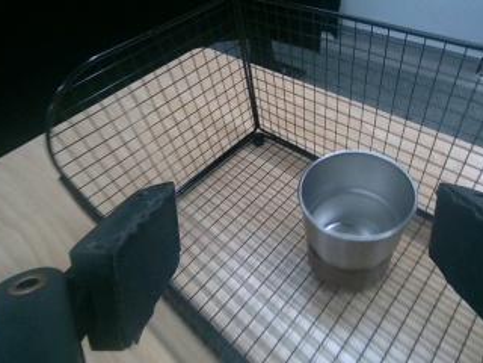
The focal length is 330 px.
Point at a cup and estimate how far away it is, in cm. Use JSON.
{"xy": [356, 206], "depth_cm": 28.5}
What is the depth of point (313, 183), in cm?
26.3
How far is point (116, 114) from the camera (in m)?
0.474
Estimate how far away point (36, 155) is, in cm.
42.8
